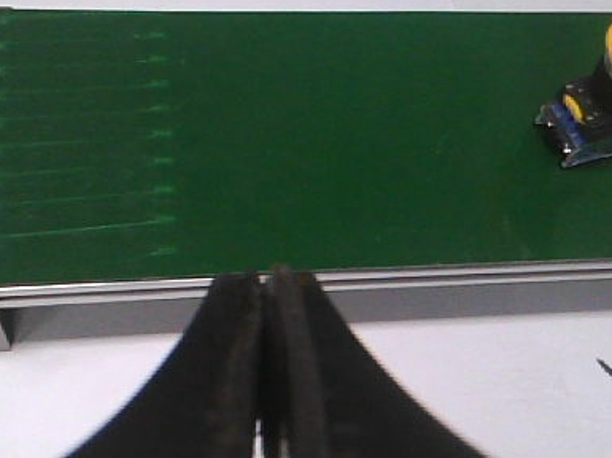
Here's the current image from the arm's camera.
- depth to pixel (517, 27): 42.3 centimetres.
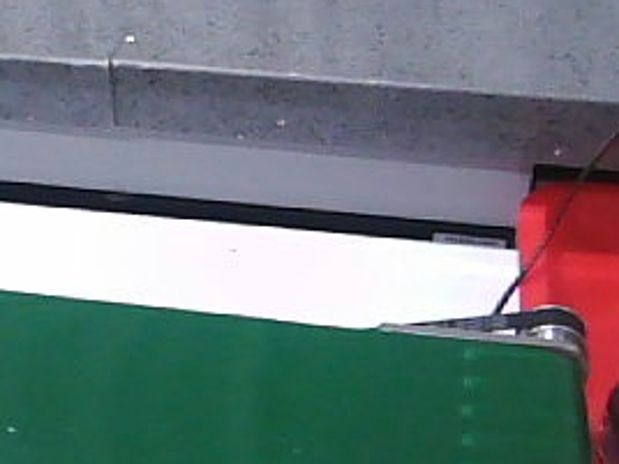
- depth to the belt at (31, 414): 40.6 centimetres.
